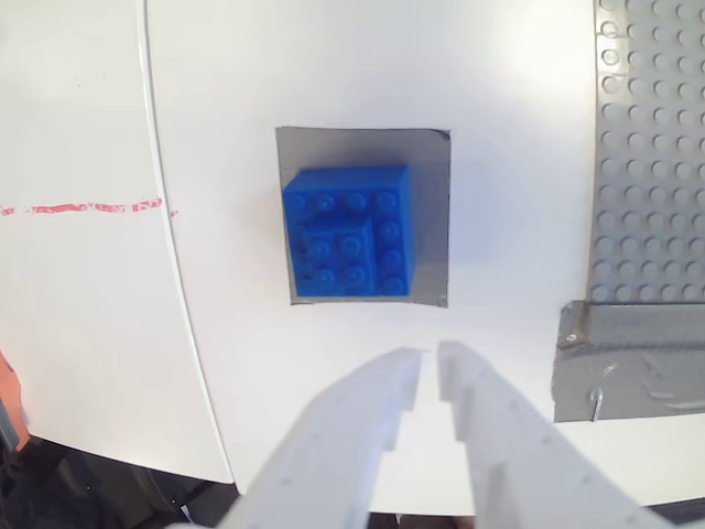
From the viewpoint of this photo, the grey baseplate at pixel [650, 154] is 6.3 in away.
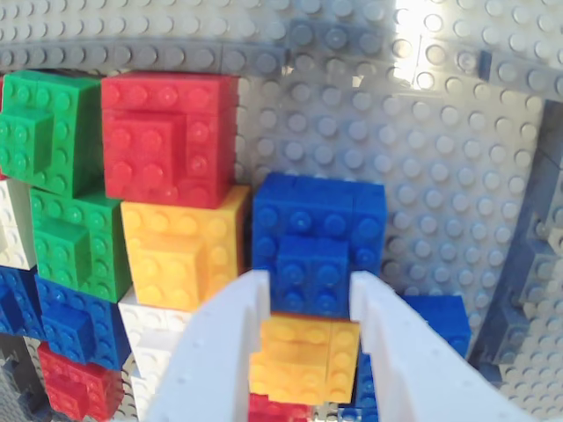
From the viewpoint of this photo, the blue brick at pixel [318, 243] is 4.5 in away.
